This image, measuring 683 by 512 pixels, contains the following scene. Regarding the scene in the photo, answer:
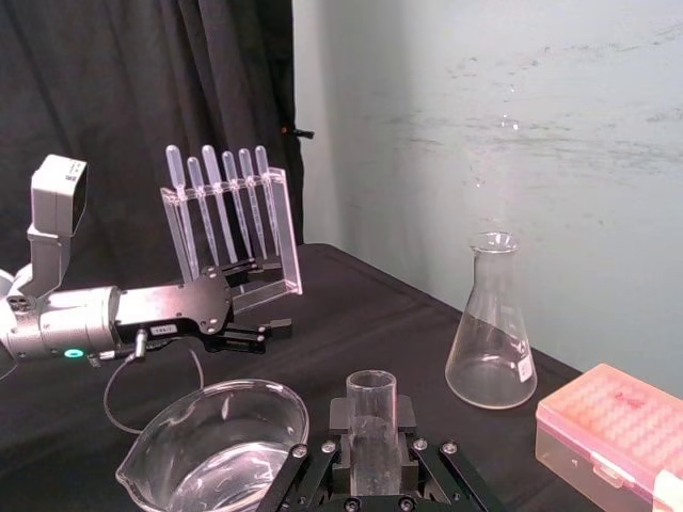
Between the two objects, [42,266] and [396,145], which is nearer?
[42,266]

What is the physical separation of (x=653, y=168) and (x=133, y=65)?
1.083 meters

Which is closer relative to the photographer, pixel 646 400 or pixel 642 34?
pixel 646 400

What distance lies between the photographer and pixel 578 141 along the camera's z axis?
0.621 m

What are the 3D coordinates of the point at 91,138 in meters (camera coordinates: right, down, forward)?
(-0.629, -0.308, 1.029)

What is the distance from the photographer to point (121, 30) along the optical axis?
97.8cm

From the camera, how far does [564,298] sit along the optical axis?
0.718m

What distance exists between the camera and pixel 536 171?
0.696 meters

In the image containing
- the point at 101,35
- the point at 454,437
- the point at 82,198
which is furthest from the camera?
the point at 101,35

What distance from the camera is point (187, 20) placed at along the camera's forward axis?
86.6cm

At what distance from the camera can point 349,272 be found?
70.4 centimetres

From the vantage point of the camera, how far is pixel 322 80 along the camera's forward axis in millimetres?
1205

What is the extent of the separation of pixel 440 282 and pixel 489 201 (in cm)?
26.4

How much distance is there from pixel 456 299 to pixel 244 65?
67.5 cm

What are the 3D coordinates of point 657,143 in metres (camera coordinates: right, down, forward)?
(0.400, -0.153, 0.533)

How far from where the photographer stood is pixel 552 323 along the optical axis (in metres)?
0.756

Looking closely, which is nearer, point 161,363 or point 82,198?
point 82,198

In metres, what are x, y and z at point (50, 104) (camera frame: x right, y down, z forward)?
(-0.693, -0.373, 0.977)

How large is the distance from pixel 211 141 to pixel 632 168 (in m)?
0.824

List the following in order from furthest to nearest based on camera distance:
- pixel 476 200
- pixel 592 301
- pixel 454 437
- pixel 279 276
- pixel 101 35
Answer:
pixel 101 35
pixel 476 200
pixel 592 301
pixel 279 276
pixel 454 437

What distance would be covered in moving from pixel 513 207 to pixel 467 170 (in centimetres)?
12.5

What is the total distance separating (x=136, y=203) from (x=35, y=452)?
838 mm

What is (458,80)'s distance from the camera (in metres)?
0.785
